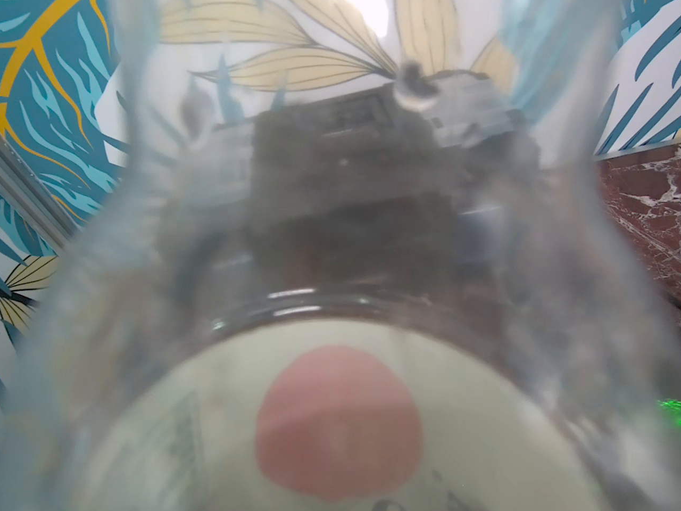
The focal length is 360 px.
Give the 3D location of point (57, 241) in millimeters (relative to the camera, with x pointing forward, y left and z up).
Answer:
(526, 427, 20)

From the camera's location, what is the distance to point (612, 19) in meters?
0.475

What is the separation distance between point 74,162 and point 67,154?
1.2 cm

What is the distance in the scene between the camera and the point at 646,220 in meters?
0.493

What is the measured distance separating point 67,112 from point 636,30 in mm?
752

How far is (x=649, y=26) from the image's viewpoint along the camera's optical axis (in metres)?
0.485

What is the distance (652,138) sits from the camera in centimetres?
60.9

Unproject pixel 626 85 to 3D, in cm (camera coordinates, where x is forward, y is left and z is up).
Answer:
(53.9, -42.6, 23.7)

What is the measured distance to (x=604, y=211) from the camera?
1.670 feet

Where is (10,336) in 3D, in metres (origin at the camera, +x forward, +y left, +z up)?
(0.442, 0.417, -0.095)

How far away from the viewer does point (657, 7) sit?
0.470 meters

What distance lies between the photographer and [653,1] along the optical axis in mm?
465

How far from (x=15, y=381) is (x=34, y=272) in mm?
241

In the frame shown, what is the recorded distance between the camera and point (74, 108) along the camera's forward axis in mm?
431

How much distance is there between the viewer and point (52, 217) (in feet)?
1.650

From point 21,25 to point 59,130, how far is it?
0.114 metres

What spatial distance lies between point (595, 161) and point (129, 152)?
69.1 cm
